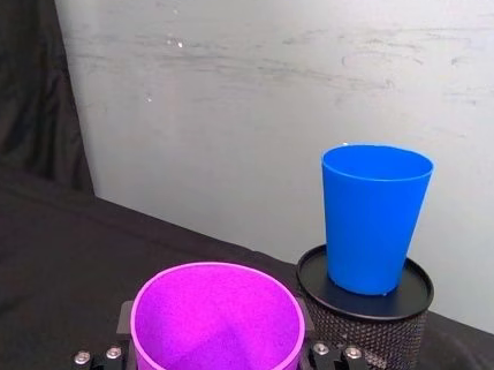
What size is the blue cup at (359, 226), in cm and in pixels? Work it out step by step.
True size ≈ 9.8 cm
Opposite edges: (342, 287), (382, 146)
Apparent size = √((382 - 342)² + (287 - 146)²) = 147 px
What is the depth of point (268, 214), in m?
0.854
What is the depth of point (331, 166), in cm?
29.2
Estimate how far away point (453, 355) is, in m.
0.353
